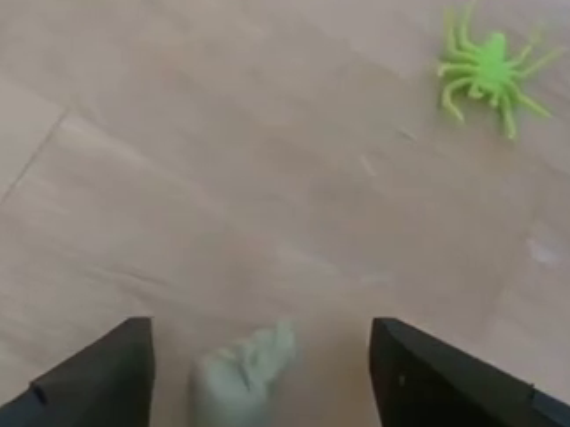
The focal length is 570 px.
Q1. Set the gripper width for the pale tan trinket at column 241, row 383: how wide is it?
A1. ~21 millimetres

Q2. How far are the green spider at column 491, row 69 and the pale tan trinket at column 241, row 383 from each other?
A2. ~95 millimetres

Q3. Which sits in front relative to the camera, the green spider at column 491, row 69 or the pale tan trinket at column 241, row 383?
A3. the pale tan trinket

